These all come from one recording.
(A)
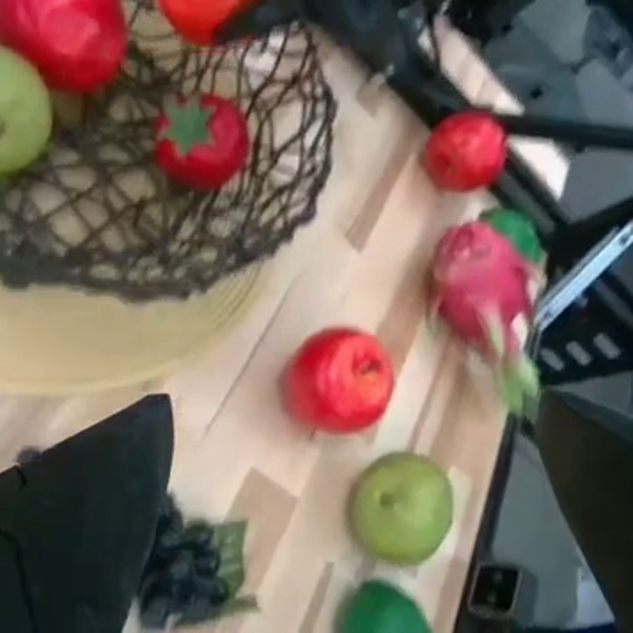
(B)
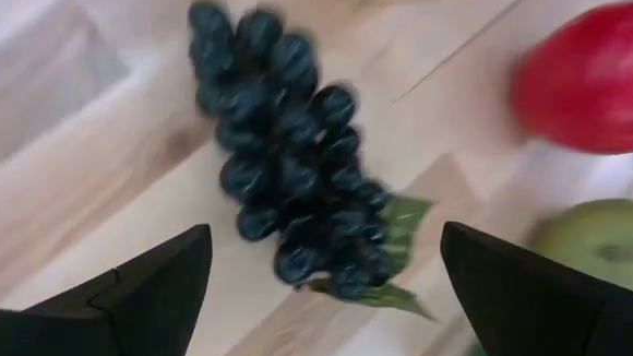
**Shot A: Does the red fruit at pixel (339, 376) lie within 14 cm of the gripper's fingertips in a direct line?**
no

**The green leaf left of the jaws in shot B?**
no

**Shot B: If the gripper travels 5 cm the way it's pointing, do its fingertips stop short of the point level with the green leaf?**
yes

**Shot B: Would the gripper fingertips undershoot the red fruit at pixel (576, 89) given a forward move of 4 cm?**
yes

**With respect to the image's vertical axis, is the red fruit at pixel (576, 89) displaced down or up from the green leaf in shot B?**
up

